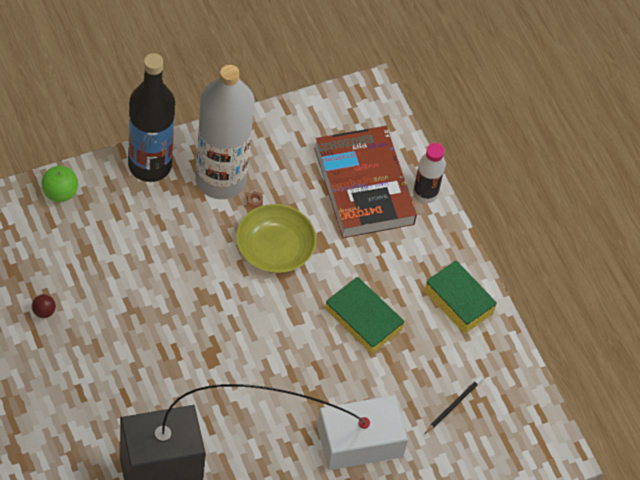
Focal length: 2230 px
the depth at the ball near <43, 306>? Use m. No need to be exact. Looks like 3.6 metres.
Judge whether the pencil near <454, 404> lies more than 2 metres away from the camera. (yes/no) yes
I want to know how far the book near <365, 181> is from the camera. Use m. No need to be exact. 3.8 metres from the camera.
